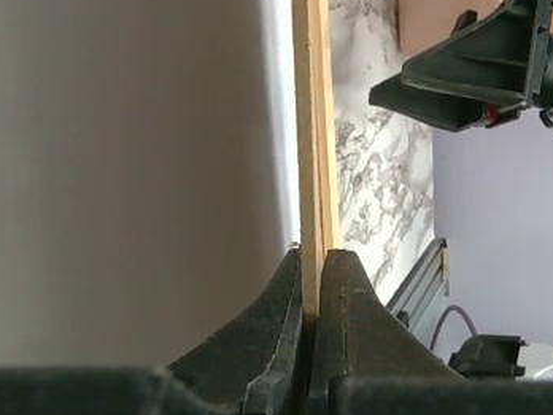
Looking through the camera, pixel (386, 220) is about 65.4cm away.
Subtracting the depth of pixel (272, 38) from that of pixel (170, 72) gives -9.0cm.
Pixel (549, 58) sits 41.4cm from the camera.
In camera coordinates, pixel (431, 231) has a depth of 83.8cm.
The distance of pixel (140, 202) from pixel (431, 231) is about 60.3cm.
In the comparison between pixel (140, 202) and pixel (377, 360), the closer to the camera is pixel (377, 360).
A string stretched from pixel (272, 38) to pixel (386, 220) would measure 30.2cm.
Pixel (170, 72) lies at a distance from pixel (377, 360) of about 25.9cm.
